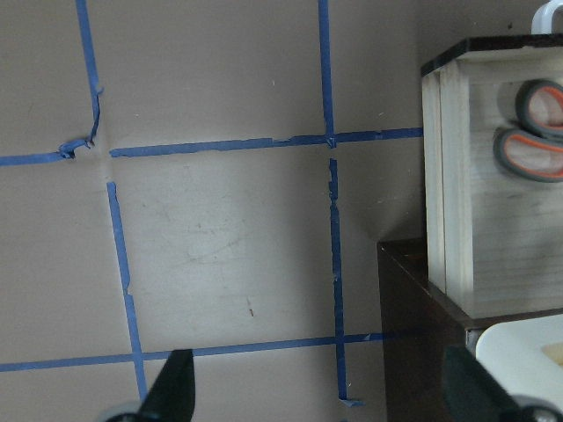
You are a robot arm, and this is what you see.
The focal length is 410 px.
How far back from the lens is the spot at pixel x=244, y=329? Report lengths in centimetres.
Close to 48.2 cm.

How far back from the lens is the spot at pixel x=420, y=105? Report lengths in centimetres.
Close to 43.9 cm.

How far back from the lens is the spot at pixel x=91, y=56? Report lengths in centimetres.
Close to 41.5 cm.

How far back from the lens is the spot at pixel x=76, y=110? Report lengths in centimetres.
Close to 42.4 cm.

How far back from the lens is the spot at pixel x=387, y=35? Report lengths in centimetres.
Close to 42.4 cm.

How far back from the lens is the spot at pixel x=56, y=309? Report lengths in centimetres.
Close to 46.7 cm.

